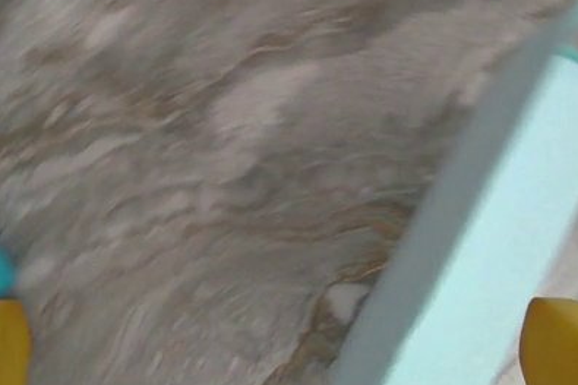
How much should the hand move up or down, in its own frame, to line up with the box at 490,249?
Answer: 4.9 centimetres down
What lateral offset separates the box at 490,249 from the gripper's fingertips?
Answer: 7.3 centimetres to the right
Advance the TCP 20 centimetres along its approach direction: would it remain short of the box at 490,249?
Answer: No
